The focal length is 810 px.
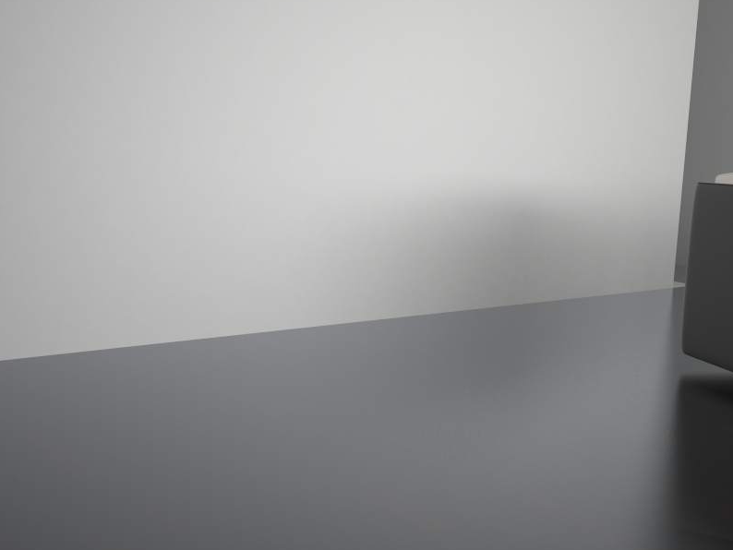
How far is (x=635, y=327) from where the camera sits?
3.60m

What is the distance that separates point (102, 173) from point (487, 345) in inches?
58.2

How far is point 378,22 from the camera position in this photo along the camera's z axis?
3.13 metres

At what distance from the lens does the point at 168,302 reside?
2.73 metres

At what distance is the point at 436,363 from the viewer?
2.71 meters

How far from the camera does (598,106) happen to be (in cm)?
420

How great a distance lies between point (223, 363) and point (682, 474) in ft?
4.42

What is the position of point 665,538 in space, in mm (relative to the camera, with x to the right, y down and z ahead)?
(548, 481, 1521)

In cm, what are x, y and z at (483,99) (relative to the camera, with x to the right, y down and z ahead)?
(53, -79, 360)

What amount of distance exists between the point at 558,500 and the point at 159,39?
1.82 m

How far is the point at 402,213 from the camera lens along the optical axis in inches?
133

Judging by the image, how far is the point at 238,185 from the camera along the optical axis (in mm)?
2829

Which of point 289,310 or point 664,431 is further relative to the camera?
point 289,310

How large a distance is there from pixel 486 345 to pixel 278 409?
3.68 feet

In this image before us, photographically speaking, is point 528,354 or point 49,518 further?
point 528,354

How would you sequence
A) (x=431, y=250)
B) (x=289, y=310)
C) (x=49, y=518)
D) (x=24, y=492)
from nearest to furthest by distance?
1. (x=49, y=518)
2. (x=24, y=492)
3. (x=289, y=310)
4. (x=431, y=250)

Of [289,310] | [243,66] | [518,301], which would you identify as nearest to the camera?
[243,66]

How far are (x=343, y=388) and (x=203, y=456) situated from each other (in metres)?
0.64

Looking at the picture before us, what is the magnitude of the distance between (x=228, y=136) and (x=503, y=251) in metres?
1.60

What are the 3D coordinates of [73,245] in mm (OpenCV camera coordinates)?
(-882, -90, 2486)

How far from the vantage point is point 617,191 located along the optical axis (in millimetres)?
4433

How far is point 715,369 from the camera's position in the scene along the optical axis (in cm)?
288
